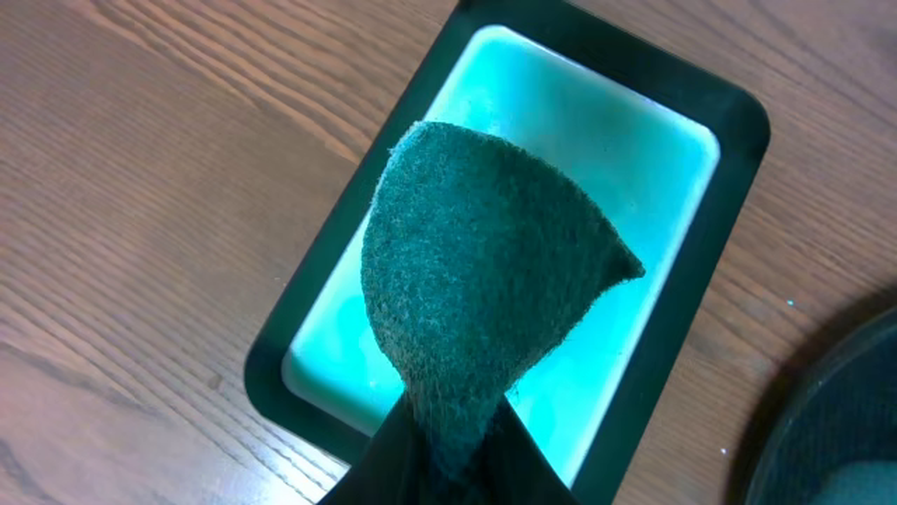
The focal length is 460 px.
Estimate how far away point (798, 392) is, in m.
0.26
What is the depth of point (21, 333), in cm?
25.6
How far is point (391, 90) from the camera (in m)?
0.28
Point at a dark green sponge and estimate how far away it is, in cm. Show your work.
Location: (496, 253)
Edges: (386, 353), (555, 170)
Size in pixels = sqrt((555 - 386)**2 + (353 - 170)**2) = 249 px
Physical size ~ 4.6 cm
Depth = focal length * physical size / size in pixels = 460 * 4.6 / 249 = 8.5 cm
